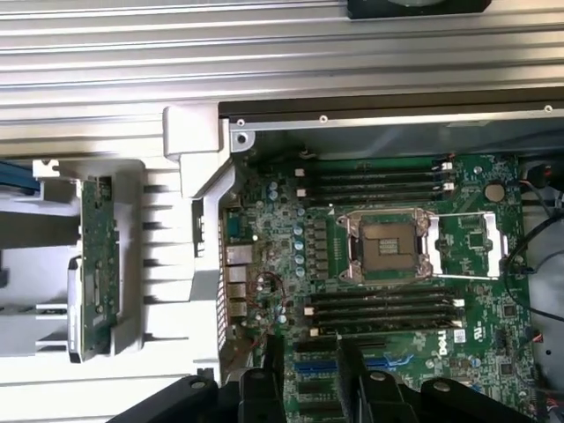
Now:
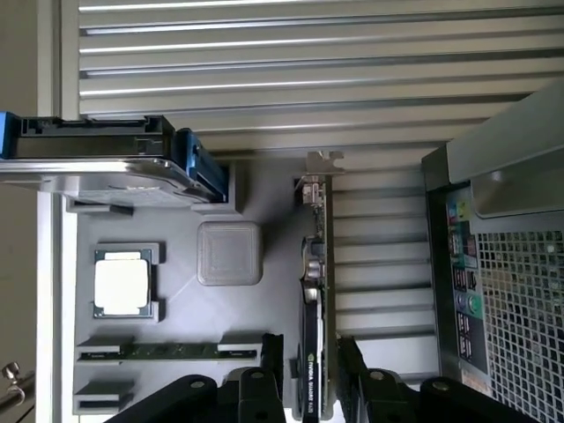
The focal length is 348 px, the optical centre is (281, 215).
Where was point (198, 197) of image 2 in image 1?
[3, 192]
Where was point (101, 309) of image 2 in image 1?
out of view
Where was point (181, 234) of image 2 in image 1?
hidden
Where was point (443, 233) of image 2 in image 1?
hidden
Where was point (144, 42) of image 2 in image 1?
out of view
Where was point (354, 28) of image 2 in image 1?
[167, 52]
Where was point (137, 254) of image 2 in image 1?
out of view
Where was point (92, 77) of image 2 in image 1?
out of view
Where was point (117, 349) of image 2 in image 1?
out of view
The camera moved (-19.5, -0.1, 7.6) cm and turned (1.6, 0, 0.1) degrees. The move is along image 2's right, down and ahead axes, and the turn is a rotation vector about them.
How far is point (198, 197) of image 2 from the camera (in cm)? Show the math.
In image 1: (3, 192)
Lens distortion: small
With the camera's turn undone = (3, 192) rotated by (-1.6, 0, -0.1) degrees = (3, 202)
Shift in x = 3 − 198 = -195 px
Pixels from centre = 3 − 281 = -278 px
Depth = (focal length × move right − pixels from centre × move ahead) ÷ shift = (348 × (-19.5) − (-278) × 7.6) ÷ (-195) = (-6786 − (-2112.8)) ÷ (-195) = -4673.2 ÷ (-195) = 24.0 cm
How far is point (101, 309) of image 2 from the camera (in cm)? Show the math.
In image 1: out of view, so can't triangulate
Estimated depth ≈ 27.7 cm
